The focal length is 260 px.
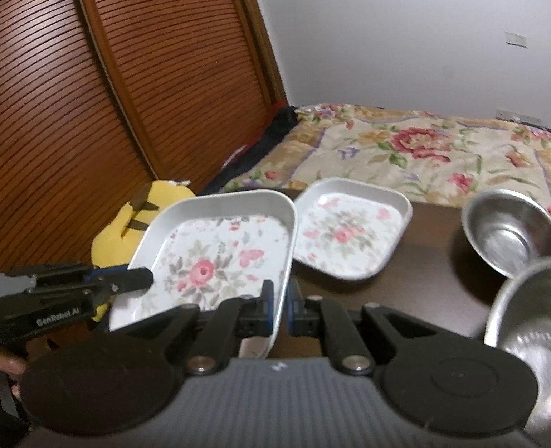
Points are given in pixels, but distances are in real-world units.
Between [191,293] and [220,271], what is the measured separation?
25 mm

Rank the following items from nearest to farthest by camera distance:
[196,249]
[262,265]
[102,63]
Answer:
[262,265], [196,249], [102,63]

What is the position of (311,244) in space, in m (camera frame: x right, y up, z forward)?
(0.043, -0.025, 0.312)

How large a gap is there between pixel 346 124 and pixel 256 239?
1.140 metres

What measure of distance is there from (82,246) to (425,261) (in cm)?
84.0

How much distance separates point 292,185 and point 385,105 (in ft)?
4.761

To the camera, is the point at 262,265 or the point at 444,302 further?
the point at 444,302

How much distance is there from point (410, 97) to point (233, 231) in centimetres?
202.2

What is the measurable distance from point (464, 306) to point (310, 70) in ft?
7.186

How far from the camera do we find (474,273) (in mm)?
217

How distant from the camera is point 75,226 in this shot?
615 mm

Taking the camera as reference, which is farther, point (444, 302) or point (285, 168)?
point (285, 168)

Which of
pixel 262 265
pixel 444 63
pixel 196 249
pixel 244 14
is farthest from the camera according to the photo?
pixel 444 63

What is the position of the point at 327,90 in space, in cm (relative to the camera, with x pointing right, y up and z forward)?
(42.8, 110.6, 196.5)

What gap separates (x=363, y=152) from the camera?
3.136 ft

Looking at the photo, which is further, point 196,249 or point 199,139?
point 199,139

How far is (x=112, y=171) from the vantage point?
70.0 centimetres

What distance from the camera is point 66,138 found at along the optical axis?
0.544 m

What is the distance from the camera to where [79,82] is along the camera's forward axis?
1.731 ft

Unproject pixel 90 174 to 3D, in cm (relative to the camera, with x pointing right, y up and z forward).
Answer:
(-55.0, 14.5, 63.8)

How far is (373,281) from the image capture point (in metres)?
0.255

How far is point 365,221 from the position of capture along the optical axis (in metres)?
0.311

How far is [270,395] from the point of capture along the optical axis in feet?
0.156
